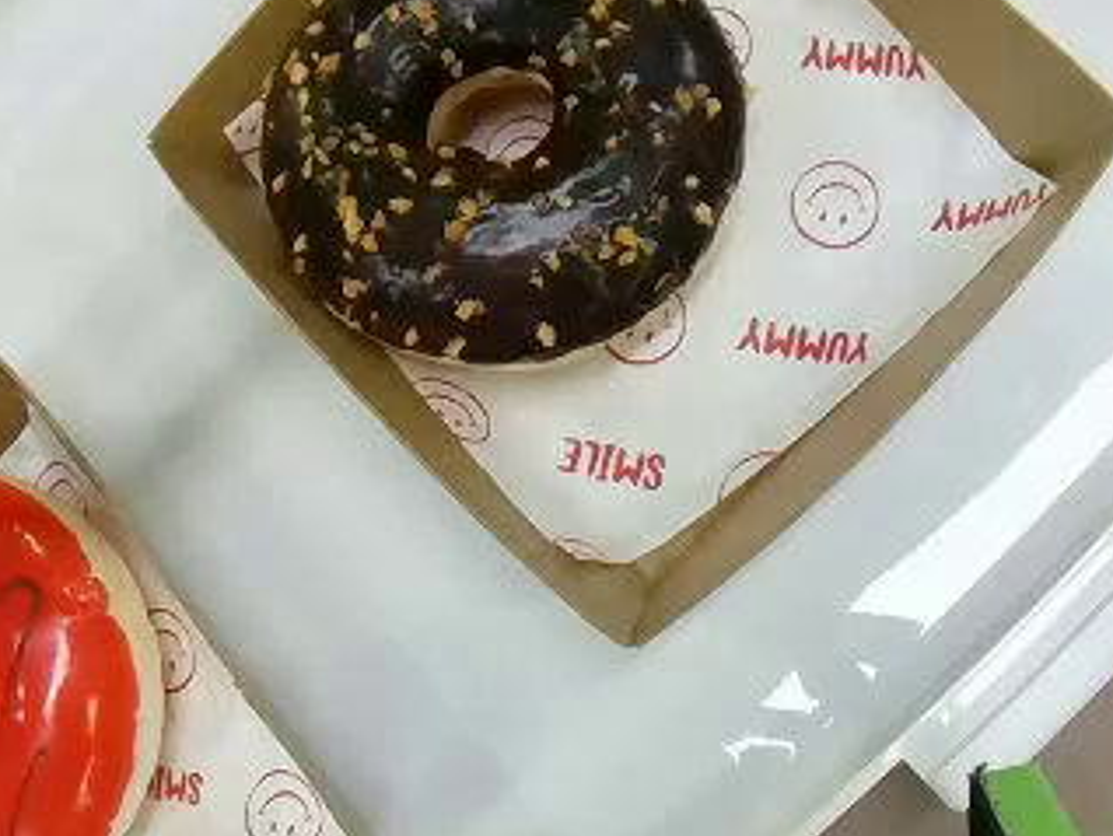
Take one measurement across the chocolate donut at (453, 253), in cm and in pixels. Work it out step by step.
Real size ≈ 8.8 cm
Edge pixels: (264, 136), (740, 136)
Apparent size = 740 − 264 = 476 px
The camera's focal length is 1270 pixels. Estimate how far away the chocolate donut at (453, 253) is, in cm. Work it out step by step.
Distance from the camera = focal length × real size / apparent size = 1270 × 8.8 / 476 = 23.5 cm
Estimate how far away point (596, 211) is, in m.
0.217
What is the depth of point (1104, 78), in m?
0.224
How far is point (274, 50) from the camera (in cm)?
24.6
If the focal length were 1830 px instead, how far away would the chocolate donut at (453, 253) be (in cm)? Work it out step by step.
Distance from the camera = focal length × real size / apparent size = 1830 × 8.8 / 476 = 33.8 cm
